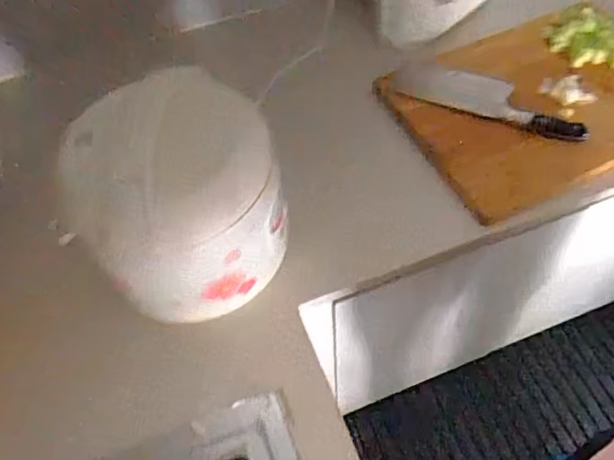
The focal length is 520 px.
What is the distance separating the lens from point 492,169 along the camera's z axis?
0.74 m

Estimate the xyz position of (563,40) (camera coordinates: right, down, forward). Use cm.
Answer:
(41.5, -30.9, 83.2)

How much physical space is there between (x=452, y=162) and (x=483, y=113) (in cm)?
9.8

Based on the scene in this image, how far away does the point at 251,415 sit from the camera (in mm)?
578

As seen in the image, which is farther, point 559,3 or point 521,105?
point 559,3

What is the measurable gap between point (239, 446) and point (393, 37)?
2.262ft

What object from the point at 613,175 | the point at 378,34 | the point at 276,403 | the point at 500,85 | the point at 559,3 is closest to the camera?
the point at 276,403

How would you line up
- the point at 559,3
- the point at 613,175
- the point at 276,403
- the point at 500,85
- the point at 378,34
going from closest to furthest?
the point at 276,403, the point at 613,175, the point at 500,85, the point at 378,34, the point at 559,3

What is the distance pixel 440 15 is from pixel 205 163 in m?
0.52

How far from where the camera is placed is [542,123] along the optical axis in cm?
74.4

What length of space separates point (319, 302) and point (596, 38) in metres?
0.63

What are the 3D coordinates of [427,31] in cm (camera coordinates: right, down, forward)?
(20.6, -33.9, 88.0)

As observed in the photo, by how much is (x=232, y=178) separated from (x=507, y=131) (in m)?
0.42

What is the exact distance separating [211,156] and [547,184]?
18.44 inches

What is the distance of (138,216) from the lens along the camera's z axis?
1.894ft

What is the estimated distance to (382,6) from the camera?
2.780 ft

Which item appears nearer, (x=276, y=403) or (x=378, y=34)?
(x=276, y=403)

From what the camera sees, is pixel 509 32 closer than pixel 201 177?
No

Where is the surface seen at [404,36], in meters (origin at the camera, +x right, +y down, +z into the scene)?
(0.168, -0.332, 0.889)

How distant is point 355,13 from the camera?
0.86 metres

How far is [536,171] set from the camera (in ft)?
2.40

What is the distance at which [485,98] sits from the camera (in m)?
0.78

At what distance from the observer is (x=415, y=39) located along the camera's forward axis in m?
0.89
